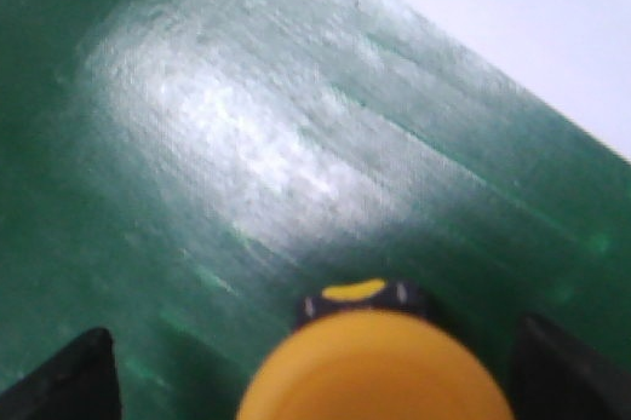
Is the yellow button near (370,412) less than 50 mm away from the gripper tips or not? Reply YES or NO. YES
